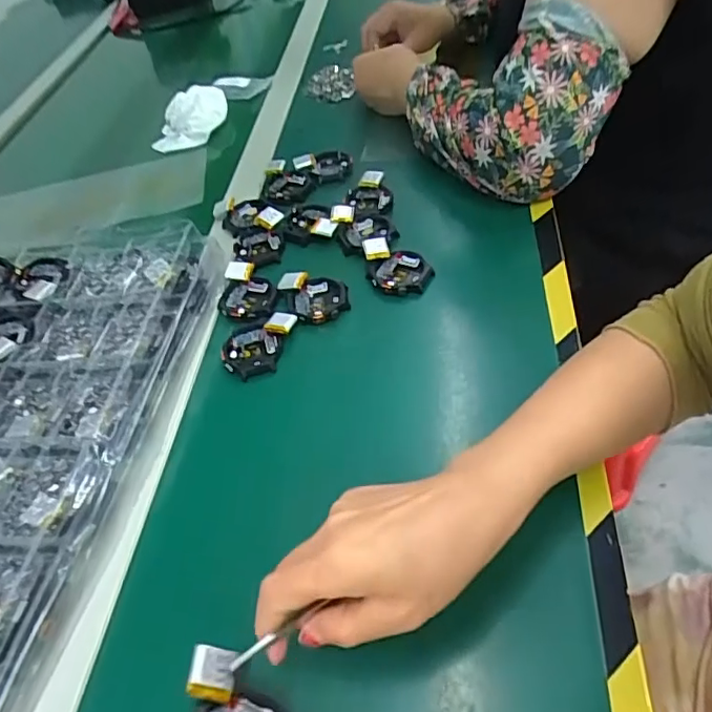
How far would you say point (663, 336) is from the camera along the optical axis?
34.5 centimetres

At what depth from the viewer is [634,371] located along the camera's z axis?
33.8 centimetres

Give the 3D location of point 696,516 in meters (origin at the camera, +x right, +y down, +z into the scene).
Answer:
(0.620, 0.291, 1.062)

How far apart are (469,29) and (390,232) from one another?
1.145ft

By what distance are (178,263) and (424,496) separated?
1.077 feet

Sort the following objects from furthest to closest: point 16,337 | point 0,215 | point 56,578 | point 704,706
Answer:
point 0,215 → point 16,337 → point 704,706 → point 56,578

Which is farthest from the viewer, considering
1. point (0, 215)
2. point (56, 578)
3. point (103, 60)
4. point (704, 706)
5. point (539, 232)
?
point (103, 60)

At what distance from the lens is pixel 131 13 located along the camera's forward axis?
1034 mm

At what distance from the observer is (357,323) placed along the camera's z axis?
494 mm

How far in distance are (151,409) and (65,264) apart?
0.628 feet

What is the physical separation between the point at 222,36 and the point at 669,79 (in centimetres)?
90.4

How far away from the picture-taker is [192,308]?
1.642 feet

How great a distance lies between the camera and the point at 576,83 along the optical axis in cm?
48.2

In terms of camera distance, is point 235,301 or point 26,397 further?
point 235,301

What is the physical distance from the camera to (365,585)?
0.267 m

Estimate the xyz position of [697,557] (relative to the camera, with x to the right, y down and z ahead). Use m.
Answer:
(0.599, 0.353, 1.023)

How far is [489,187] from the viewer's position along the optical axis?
556mm

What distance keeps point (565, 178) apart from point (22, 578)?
52.0 centimetres

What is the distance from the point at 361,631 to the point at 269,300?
30.7cm

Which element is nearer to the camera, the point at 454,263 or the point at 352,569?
the point at 352,569

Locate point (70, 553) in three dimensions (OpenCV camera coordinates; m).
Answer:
(-0.176, 0.122, 0.360)

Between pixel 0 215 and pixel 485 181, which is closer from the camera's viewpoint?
pixel 485 181

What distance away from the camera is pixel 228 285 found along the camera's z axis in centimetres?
52.7
